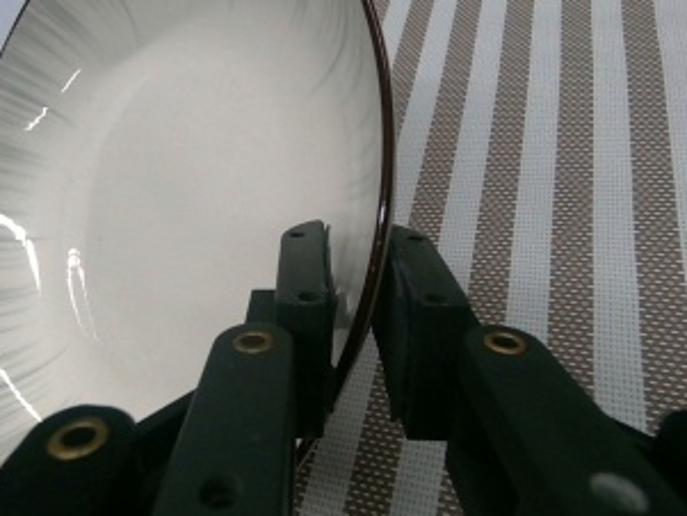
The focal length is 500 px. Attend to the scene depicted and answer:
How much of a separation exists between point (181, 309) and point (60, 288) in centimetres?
5.5

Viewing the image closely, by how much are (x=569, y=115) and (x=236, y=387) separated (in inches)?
6.57

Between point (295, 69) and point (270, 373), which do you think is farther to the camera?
point (295, 69)

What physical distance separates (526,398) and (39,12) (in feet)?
0.638

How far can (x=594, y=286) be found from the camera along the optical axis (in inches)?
5.72

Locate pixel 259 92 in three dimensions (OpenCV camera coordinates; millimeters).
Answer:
(-25, -48, 141)

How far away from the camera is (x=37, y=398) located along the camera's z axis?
154 mm

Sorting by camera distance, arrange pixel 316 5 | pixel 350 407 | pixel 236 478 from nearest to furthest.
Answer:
pixel 236 478 → pixel 316 5 → pixel 350 407

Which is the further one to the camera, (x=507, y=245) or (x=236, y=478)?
(x=507, y=245)

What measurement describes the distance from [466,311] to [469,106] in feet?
0.462

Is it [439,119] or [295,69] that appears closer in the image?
[295,69]

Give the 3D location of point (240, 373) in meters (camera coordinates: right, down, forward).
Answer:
(-0.013, 0.015, 0.064)

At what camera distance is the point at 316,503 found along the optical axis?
129 millimetres

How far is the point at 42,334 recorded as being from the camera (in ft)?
0.548

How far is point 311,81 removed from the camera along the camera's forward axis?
124mm

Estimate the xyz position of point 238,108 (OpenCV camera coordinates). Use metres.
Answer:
(-0.032, -0.045, 0.148)

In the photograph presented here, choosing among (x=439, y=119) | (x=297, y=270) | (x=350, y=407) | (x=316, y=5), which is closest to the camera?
(x=297, y=270)

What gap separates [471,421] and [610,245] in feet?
0.345

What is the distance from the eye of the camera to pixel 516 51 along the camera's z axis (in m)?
0.207

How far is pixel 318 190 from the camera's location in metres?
0.123

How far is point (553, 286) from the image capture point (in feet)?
0.485

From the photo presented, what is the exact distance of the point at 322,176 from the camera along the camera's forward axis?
0.398ft
